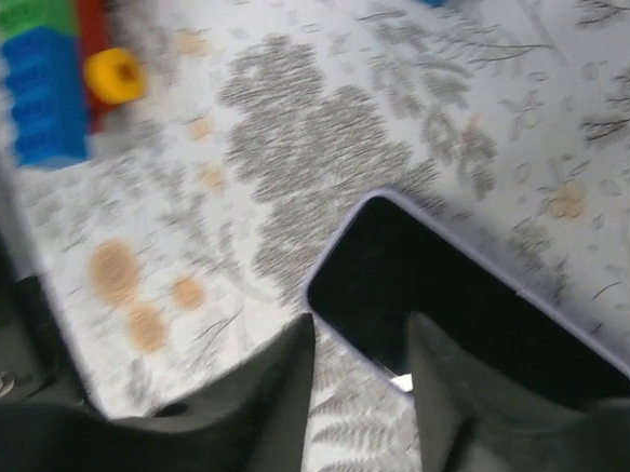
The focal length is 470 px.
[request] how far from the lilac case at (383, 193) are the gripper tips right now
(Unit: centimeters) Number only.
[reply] 8.5
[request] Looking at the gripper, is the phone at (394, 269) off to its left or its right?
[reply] right
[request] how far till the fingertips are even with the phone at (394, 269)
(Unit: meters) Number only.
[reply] 0.058
